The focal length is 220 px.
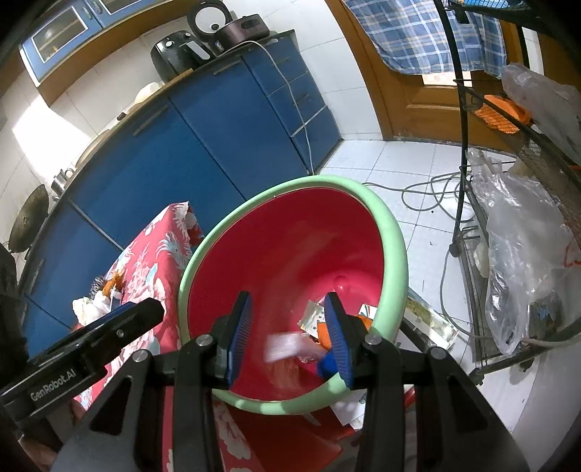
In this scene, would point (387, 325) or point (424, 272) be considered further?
point (424, 272)

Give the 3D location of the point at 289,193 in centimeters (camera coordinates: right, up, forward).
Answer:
(0.1, 5.6, 26.5)

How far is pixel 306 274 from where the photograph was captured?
0.397 metres

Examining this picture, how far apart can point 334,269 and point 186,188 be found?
0.600m

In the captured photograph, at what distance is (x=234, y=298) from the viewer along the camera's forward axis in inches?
12.36

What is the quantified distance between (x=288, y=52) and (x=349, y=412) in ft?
4.498

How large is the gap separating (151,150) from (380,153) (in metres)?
1.082

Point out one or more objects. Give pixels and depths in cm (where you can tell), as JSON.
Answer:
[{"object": "bin", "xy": [394, 254], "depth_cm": 13.5}, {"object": "blue cloth", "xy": [327, 363]}, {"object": "floral cloth", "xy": [156, 254], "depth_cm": 28.8}]

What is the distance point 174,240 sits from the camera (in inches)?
12.39

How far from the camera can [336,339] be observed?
93 millimetres

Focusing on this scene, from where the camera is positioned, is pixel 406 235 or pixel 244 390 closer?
pixel 244 390

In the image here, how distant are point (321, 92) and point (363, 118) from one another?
0.946 feet

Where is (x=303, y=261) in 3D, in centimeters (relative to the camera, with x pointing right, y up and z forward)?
(2.3, -3.6, 36.9)

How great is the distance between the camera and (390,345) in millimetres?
72

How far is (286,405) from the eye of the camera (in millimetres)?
124

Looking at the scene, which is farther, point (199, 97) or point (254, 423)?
point (199, 97)

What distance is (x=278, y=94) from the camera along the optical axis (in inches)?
34.97

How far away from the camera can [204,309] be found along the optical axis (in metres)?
0.262
